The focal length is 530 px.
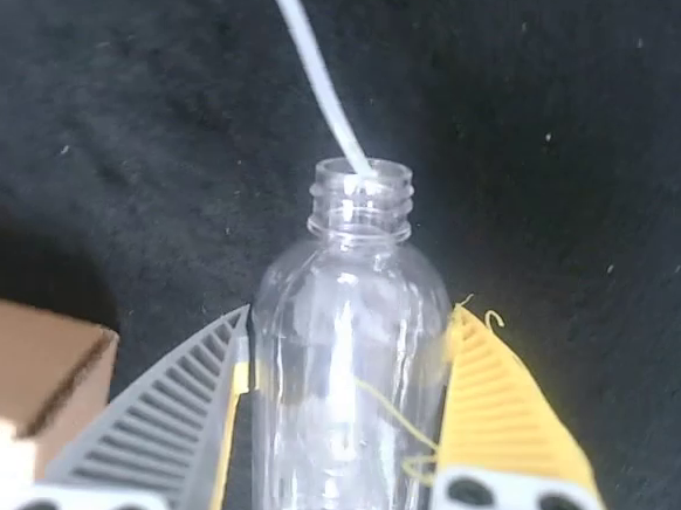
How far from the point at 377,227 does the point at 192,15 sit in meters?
0.083

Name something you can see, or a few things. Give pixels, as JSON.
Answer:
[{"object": "clear bottle", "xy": [352, 277]}]

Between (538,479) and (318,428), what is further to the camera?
(318,428)

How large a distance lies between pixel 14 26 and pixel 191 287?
89mm

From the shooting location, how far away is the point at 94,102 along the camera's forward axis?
15.1cm

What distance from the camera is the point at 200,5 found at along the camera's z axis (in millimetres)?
141

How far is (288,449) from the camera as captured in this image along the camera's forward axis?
4.40 inches

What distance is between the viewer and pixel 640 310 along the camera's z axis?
167 mm

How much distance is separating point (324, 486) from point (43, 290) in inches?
4.66

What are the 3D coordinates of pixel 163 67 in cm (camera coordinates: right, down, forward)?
(-4.9, -5.2, 14.7)

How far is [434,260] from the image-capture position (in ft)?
0.530

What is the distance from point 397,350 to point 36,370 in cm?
10.4

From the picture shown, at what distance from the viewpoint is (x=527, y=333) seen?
6.71 inches

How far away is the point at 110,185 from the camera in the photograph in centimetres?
16.0

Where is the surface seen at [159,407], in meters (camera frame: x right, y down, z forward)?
(-0.032, 0.027, 0.095)

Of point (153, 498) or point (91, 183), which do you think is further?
point (91, 183)

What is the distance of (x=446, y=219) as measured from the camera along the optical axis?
157 mm

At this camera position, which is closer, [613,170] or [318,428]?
[318,428]
